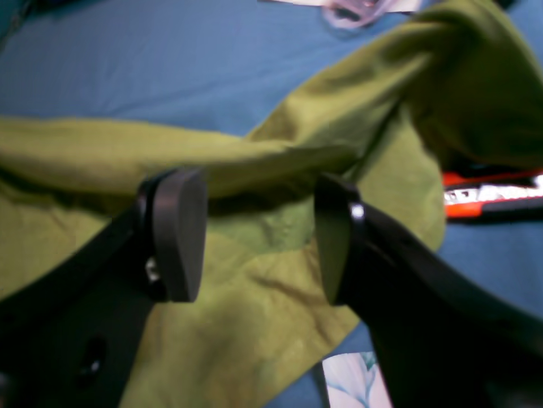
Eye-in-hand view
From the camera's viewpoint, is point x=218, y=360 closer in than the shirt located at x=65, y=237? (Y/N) Y
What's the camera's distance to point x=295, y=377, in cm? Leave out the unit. 21.1
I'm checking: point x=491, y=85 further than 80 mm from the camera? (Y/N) Y
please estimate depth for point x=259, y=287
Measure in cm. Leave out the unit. 23.0
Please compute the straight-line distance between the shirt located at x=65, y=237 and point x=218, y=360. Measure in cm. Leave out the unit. 18.1
